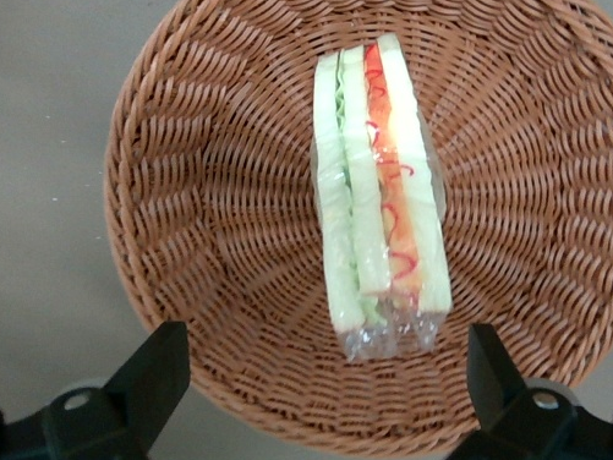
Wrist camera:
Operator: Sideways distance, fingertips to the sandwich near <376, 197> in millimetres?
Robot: right by 16
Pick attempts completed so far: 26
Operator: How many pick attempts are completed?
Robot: 26 pick attempts
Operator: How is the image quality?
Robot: The image is evenly lit but slightly soft and grainy.
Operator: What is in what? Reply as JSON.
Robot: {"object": "sandwich", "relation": "in", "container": "wicker basket"}
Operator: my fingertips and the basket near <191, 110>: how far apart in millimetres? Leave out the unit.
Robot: 161
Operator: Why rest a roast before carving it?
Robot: So it keeps its juices
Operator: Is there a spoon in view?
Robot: No, there isn't.
